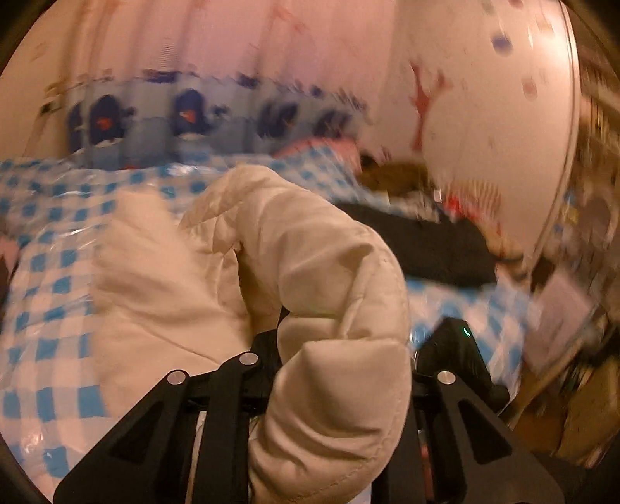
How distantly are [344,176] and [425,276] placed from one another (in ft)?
2.62

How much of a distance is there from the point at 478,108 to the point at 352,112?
828mm

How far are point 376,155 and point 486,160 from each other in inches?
28.63

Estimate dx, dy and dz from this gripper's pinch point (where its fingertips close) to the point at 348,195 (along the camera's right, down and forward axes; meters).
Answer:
(0.179, -0.294, 0.918)

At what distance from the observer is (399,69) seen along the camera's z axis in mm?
1256

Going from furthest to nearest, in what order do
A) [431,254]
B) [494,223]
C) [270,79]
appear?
[494,223] → [270,79] → [431,254]

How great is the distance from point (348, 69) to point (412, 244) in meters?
1.19

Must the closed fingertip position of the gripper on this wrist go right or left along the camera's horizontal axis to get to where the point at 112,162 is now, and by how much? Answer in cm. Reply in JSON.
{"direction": "left", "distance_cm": 86.7}

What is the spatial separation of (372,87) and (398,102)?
0.23 m

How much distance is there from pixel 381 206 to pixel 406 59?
1.25 m

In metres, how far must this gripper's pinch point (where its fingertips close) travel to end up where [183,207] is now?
0.69

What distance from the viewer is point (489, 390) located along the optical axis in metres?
0.14

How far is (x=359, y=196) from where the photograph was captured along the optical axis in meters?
1.05

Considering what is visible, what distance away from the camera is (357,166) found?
1293 mm

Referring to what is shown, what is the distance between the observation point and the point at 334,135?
1.38 metres

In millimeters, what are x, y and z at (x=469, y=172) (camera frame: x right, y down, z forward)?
(972, -489, 1151)

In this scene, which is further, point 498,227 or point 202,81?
point 498,227

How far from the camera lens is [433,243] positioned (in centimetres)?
59.7

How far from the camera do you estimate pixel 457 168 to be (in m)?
1.21

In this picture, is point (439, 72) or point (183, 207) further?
point (439, 72)

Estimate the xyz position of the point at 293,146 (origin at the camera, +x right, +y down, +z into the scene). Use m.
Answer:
(-0.083, -0.604, 1.262)

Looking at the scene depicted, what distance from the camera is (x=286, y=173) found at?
1061 mm

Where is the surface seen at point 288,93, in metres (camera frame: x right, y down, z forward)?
(-0.100, -0.815, 1.021)

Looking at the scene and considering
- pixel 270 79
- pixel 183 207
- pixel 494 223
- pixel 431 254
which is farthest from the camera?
pixel 494 223

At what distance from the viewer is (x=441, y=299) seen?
0.46 m

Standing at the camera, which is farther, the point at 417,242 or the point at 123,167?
the point at 123,167
